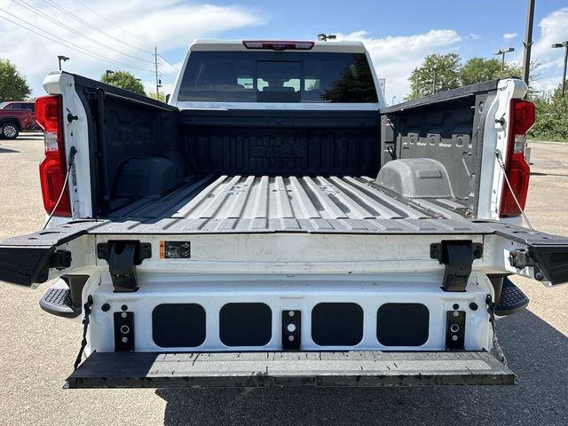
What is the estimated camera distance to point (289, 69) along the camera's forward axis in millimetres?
4871

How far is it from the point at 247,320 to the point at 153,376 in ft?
1.68

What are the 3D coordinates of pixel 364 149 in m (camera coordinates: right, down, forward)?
(0.82, -0.65, 4.78)

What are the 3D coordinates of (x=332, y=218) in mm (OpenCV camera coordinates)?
(271, 32, 2621)

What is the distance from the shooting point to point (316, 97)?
4875 mm

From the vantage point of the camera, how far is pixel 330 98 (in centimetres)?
489

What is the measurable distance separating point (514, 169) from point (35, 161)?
17.8 meters

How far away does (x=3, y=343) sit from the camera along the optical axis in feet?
12.1

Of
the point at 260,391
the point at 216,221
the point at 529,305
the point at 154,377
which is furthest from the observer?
the point at 529,305

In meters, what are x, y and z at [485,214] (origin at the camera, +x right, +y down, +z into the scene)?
(1.12, 0.01, 2.61)

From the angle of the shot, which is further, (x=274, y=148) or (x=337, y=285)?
(x=274, y=148)

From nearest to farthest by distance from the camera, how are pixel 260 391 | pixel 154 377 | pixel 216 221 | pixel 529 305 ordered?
pixel 154 377
pixel 216 221
pixel 260 391
pixel 529 305

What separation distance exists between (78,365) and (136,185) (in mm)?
1356

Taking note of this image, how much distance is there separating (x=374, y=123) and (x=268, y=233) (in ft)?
9.12

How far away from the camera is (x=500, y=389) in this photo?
314 centimetres

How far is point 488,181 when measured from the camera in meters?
2.57

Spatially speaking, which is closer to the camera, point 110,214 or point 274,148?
point 110,214

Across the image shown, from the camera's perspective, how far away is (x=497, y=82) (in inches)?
95.6

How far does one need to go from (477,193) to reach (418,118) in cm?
132

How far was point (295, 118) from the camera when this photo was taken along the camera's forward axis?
464cm

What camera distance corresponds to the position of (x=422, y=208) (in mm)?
2994

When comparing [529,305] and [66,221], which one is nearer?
[66,221]

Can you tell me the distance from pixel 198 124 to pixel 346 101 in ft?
5.13
